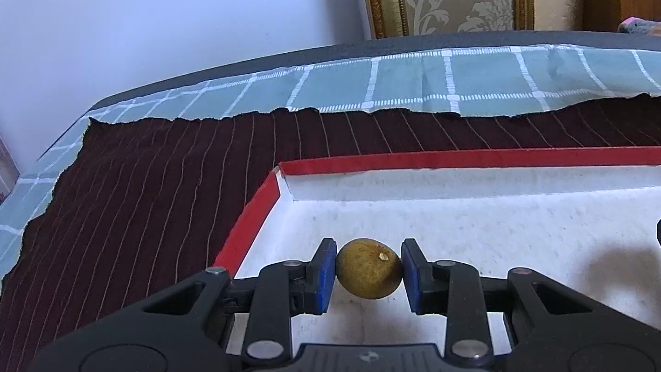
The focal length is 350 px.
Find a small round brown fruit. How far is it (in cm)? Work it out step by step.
Pixel: (367, 268)
Edges: (337, 254), (398, 284)
Apparent size = sqrt((398 - 337)**2 + (284 - 254)**2) = 68 px
Actual size ~ 2.8 cm
Depth = focal length * actual size / apparent size = 350 * 2.8 / 68 = 14.4 cm
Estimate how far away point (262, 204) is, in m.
0.213
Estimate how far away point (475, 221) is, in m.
0.208
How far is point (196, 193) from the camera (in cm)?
28.0
